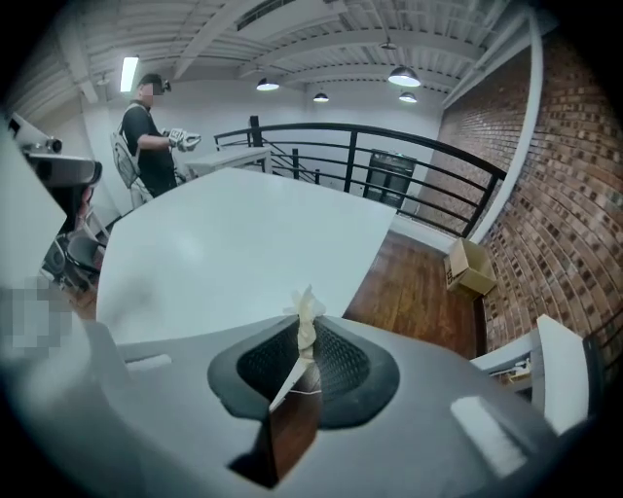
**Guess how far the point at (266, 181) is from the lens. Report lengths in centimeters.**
44.9 centimeters

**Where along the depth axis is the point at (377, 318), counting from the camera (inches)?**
31.5 inches

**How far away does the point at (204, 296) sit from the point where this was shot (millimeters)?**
156 millimeters

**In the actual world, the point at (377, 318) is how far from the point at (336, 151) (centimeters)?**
491.4 centimeters

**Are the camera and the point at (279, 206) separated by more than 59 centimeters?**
no

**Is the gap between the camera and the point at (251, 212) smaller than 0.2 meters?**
no

